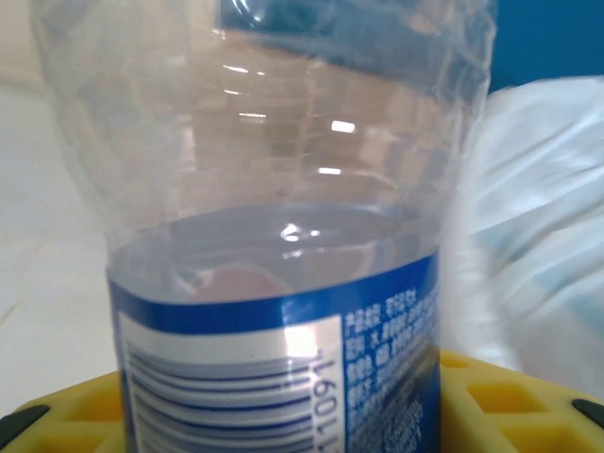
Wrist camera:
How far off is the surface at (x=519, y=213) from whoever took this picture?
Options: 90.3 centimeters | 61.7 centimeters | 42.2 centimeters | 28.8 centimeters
28.8 centimeters
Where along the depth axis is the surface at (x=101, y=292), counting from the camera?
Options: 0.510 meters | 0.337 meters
0.337 meters
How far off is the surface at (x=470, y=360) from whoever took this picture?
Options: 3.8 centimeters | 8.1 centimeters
8.1 centimeters
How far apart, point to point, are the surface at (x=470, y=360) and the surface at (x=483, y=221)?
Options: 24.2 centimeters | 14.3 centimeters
24.2 centimeters
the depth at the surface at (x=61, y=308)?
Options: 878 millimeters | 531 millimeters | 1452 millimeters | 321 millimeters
321 millimeters
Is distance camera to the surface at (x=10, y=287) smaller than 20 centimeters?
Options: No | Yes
No
